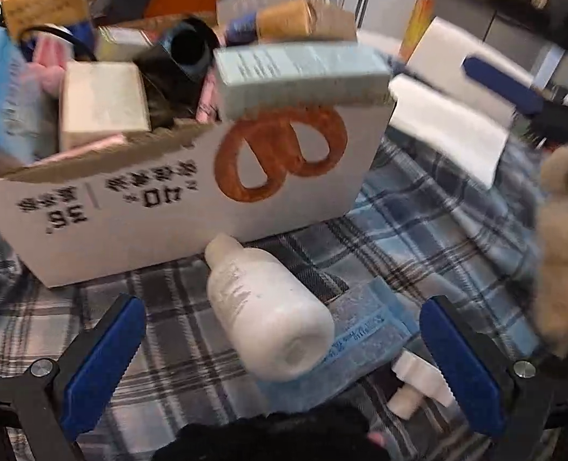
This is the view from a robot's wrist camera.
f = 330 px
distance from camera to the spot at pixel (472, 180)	10 inches
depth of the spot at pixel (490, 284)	8 inches
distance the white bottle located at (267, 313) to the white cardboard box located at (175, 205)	3 inches
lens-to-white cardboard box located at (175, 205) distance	6 inches
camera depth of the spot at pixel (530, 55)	51 inches
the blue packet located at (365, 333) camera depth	6 inches
